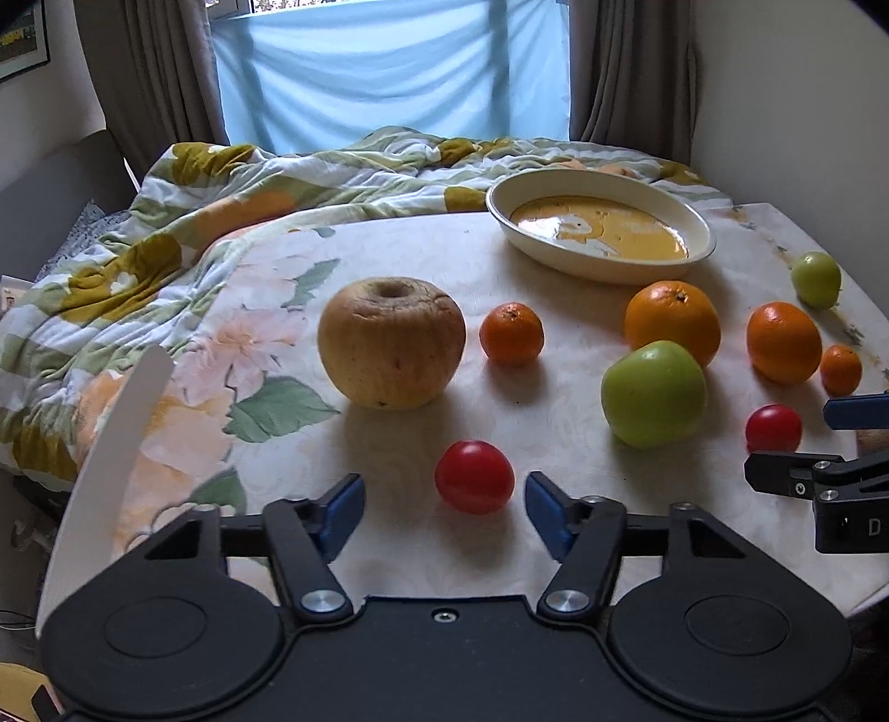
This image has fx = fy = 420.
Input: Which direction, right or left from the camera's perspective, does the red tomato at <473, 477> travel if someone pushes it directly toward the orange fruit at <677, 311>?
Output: Right
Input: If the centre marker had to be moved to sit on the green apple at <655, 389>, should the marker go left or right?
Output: Right
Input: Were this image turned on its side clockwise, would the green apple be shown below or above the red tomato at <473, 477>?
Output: Below
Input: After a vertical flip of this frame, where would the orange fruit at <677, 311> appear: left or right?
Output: Right
